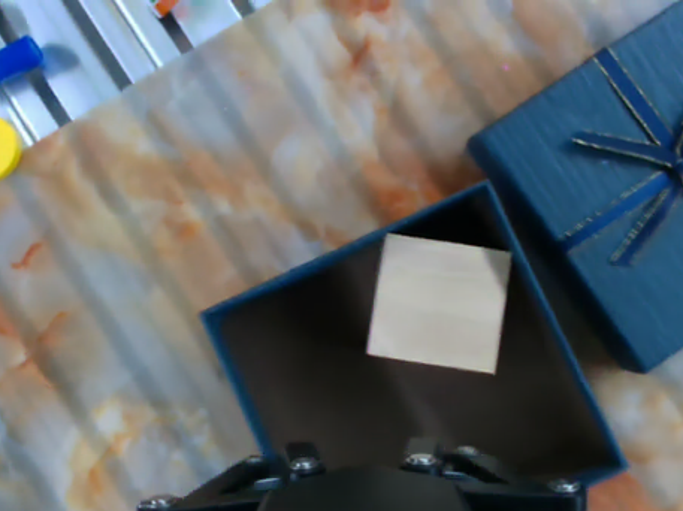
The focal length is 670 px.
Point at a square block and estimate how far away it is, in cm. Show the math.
Pixel: (443, 278)
Edge pixels: (375, 294), (502, 312)
Span in pixels = √((502 − 375)² + (312 − 294)²) = 128 px
Actual span ≈ 6.0 cm
Distance = focal length × actual span / span in pixels = 670 × 6.0 / 128 = 31.4 cm
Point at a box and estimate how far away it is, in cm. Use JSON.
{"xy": [658, 299], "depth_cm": 34.1}
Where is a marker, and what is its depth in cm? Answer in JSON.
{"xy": [14, 60], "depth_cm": 36.6}
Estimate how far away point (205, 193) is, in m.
0.376
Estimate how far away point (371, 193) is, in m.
0.376
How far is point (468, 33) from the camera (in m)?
0.379
